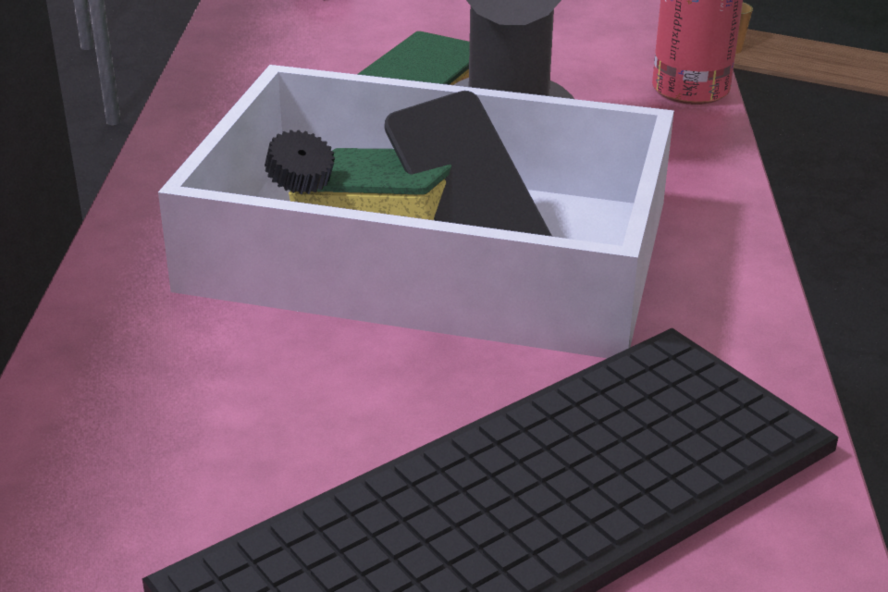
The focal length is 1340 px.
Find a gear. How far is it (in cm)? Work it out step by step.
Pixel: (299, 162)
Endpoints: (267, 154), (331, 170)
Apparent span = √((331 − 267)² + (170 − 154)²) = 66 px
Physical span ≈ 4.3 cm
Distance from the camera = focal length × physical span ÷ apparent span = 1340 × 4.3 ÷ 66 = 87.3 cm
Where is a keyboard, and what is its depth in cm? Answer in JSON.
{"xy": [535, 488], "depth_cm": 69.5}
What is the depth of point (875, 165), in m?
2.460
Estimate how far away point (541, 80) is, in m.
1.012
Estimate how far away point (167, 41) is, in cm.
291.1
